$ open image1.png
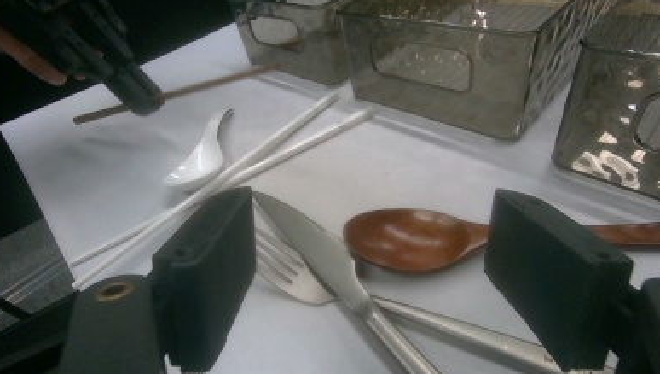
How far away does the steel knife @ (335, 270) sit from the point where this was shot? ~19 centimetres
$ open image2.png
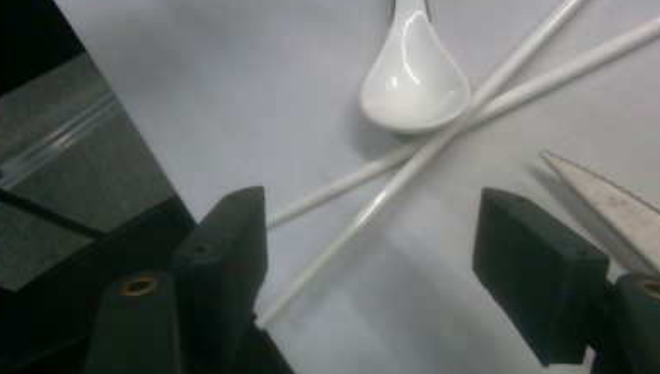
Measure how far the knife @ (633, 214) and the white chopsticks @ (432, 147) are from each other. ~7 centimetres
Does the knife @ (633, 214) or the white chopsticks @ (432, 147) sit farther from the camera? The white chopsticks
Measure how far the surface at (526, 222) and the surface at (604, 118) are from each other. ~10 centimetres
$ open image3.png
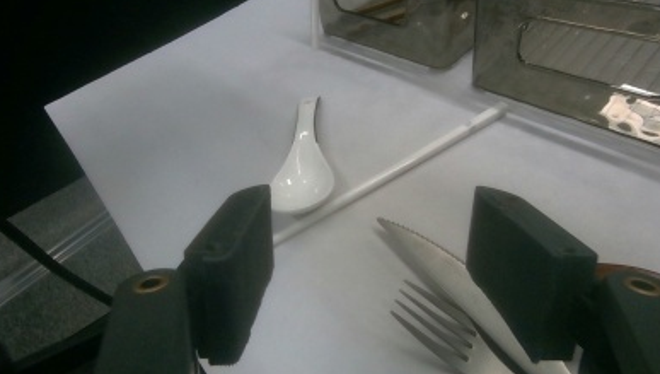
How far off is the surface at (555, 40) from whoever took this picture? ~21 centimetres
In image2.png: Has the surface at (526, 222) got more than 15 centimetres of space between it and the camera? No
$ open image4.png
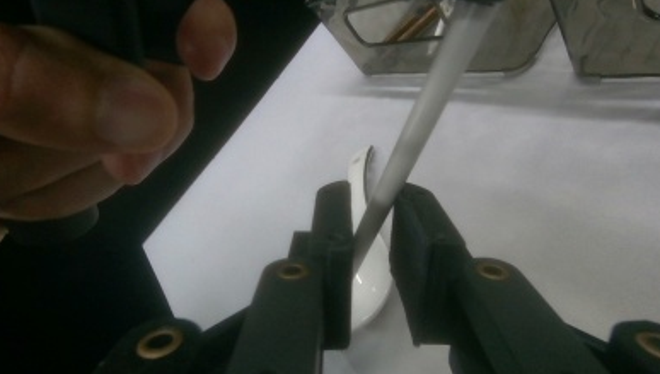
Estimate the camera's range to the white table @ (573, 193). ~15 centimetres
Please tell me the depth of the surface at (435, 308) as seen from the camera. ~7 centimetres
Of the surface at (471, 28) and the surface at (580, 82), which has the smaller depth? The surface at (471, 28)
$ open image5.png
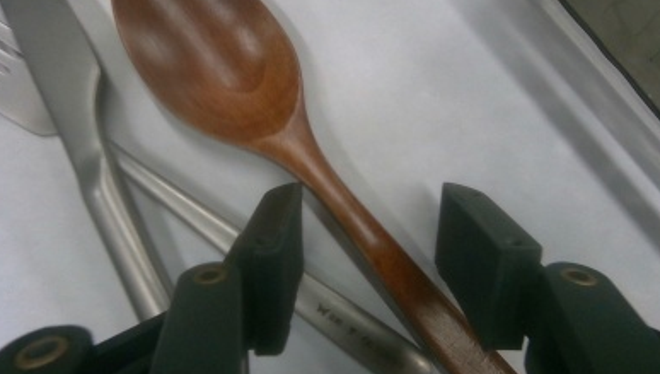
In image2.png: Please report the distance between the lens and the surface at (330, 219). ~15 centimetres
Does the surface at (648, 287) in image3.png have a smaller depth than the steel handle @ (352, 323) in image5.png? Yes
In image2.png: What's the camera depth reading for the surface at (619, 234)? ~12 centimetres
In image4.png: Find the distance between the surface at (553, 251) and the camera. ~14 centimetres
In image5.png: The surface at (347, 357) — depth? ~11 centimetres
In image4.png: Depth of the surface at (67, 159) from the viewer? ~10 centimetres
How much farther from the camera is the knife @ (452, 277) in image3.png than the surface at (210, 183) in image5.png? 6 centimetres
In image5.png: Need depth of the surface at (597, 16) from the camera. ~11 centimetres
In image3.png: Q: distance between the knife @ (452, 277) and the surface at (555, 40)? ~15 centimetres
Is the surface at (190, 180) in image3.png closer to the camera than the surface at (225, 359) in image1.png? No
